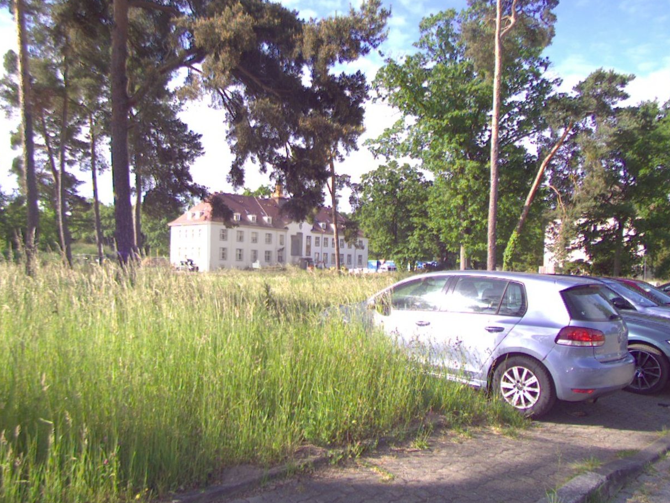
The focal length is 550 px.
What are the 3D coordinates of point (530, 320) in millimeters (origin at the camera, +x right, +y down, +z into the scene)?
(2018, 697, 5836)

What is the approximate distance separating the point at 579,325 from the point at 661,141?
61685mm

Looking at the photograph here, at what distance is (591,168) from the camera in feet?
166

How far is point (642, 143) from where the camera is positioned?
59371 mm

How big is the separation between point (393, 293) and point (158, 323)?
2.74 metres

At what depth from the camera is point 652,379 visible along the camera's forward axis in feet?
23.9

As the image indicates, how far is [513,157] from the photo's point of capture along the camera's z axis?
5537 centimetres

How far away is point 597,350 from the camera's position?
18.1ft

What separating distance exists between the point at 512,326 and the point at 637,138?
6321cm

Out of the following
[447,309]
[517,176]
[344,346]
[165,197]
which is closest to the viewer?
[344,346]

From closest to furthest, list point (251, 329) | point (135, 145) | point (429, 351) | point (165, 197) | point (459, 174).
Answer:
point (251, 329)
point (429, 351)
point (135, 145)
point (165, 197)
point (459, 174)

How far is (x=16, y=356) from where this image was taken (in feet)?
12.5

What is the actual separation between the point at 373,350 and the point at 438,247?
7524 cm

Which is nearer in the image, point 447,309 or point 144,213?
point 447,309

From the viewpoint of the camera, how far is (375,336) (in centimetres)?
475

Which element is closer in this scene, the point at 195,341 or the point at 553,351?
the point at 195,341

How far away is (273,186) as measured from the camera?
1197 cm

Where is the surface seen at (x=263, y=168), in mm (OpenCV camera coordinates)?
(-1781, -1951, 13498)

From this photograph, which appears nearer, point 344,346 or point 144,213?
point 344,346

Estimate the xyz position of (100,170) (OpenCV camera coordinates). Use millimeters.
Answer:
(-21225, -7015, 48345)

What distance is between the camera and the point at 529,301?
5982mm

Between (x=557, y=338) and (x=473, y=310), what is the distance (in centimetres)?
94

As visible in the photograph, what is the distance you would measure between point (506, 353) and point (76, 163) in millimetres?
53041
